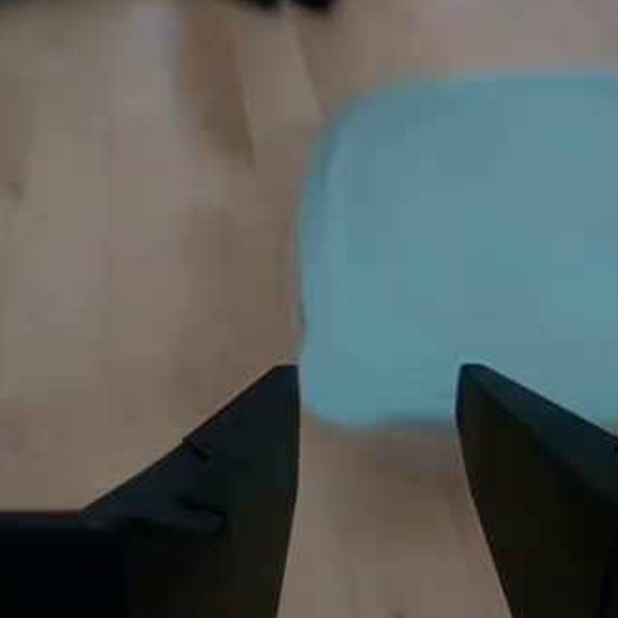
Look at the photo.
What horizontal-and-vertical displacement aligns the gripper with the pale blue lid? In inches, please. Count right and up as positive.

2.5, 0.1

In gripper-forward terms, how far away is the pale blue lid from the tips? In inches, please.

3.7

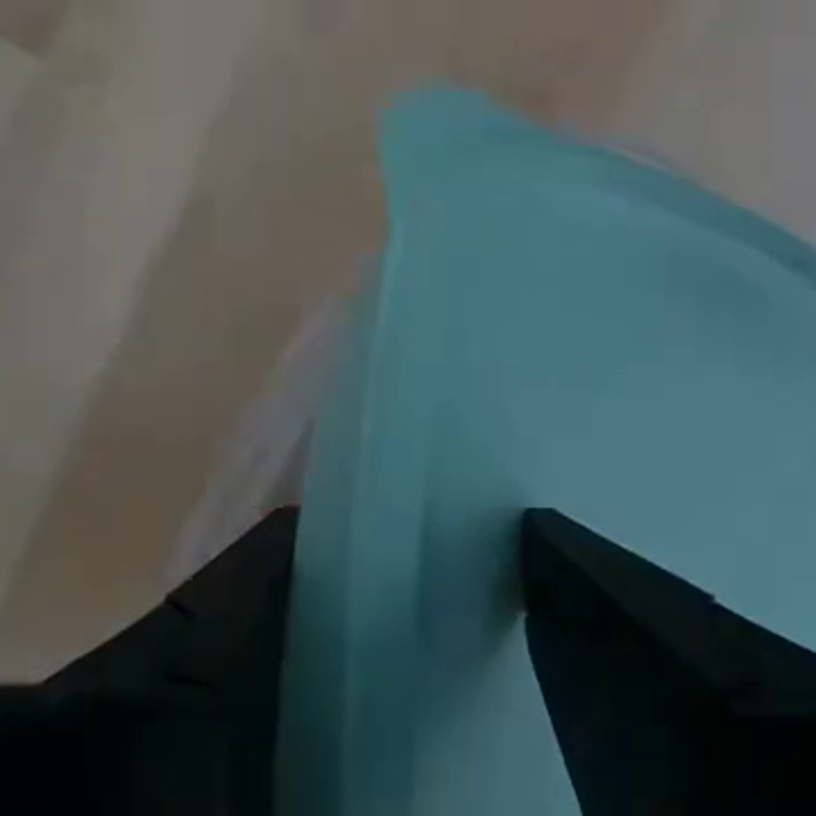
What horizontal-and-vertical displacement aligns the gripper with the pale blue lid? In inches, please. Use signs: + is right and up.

1.4, 0.8

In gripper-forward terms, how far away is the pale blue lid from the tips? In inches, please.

0.9

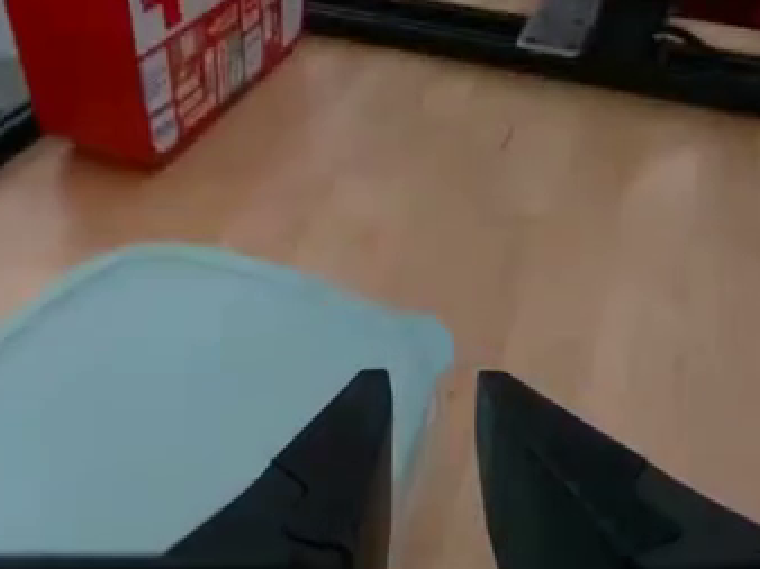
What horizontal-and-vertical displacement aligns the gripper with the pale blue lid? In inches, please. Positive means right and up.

-3.7, -2.7

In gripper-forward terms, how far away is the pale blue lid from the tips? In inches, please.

4.4

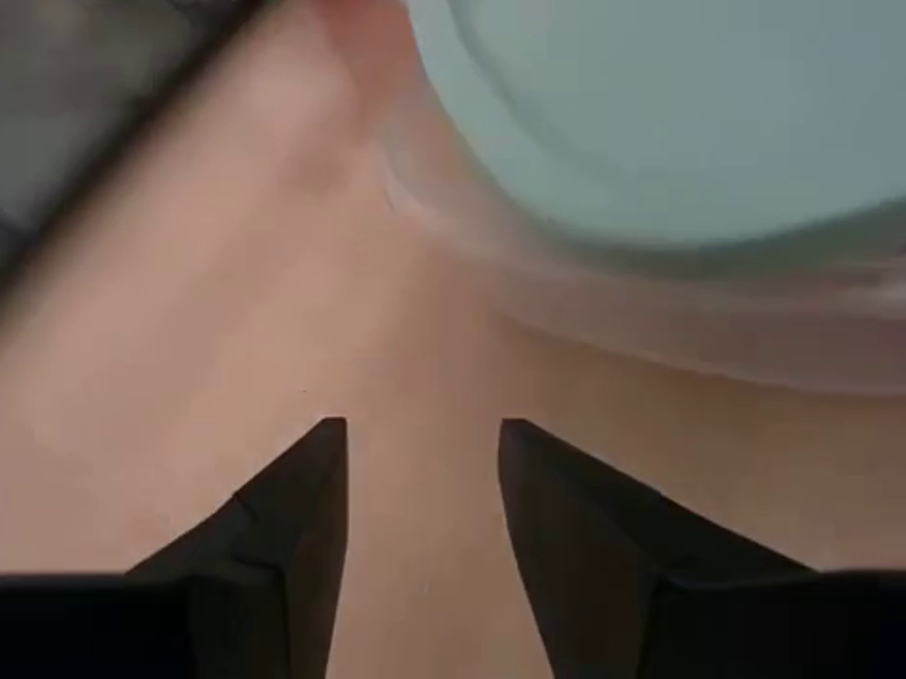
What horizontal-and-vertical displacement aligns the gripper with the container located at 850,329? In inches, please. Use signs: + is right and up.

4.4, 0.3

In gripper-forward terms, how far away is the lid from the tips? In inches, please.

0.6

